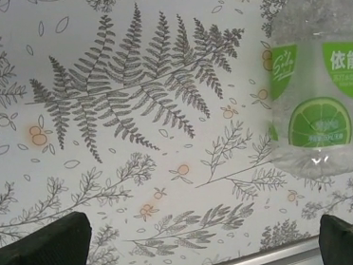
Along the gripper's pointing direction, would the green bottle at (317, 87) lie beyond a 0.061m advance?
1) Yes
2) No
1
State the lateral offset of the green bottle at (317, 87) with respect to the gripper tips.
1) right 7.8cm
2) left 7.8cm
1
